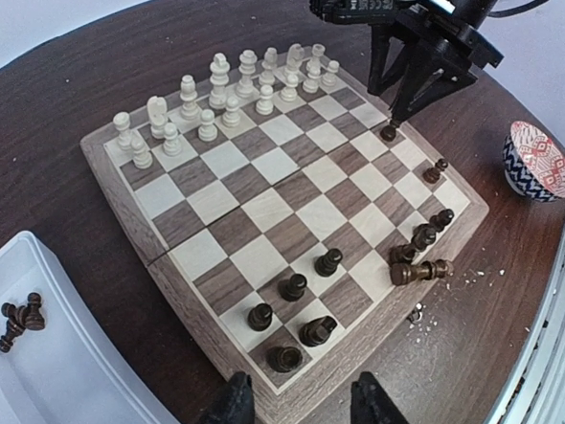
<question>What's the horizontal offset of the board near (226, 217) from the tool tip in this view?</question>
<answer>Left by 56 millimetres</answer>
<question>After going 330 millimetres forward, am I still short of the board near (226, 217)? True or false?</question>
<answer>False</answer>
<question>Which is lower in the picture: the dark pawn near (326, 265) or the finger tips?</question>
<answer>The finger tips</answer>
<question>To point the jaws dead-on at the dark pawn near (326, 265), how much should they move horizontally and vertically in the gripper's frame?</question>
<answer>Right by 15 millimetres and down by 28 millimetres</answer>
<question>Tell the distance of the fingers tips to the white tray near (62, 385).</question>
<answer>197 millimetres</answer>
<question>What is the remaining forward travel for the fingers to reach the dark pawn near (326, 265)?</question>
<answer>118 millimetres</answer>
